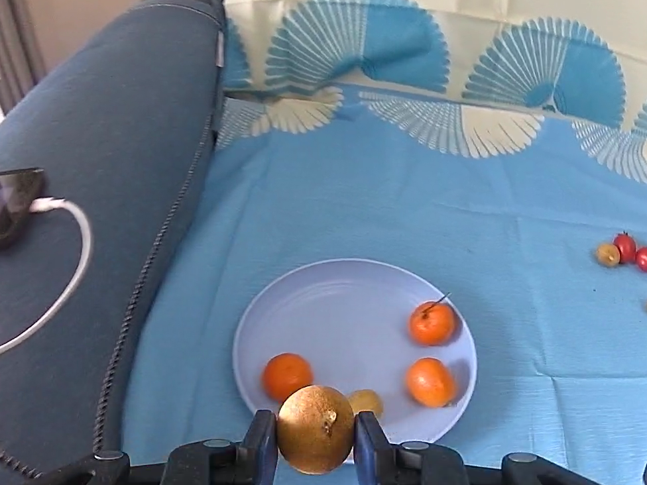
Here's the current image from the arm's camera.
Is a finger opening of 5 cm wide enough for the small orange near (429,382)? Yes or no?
yes
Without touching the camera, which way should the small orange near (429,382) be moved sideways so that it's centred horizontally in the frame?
left
